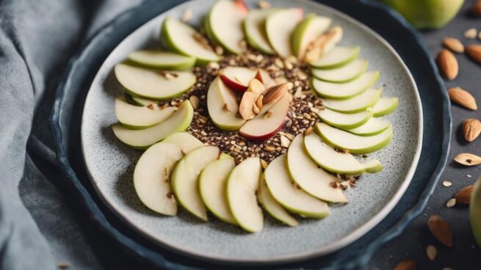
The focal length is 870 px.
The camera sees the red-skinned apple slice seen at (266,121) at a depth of 59.5 cm.
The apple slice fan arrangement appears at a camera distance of 60.2 cm.
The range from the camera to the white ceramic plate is 55.1 cm.
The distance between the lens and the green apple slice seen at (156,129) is 59.6 cm.
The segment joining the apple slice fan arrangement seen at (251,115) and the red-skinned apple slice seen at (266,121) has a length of 1.3 cm.
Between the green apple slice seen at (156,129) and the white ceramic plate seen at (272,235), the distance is 11.2 cm.
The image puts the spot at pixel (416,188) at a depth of 57.4 cm.
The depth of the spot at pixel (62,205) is 58.4 cm.
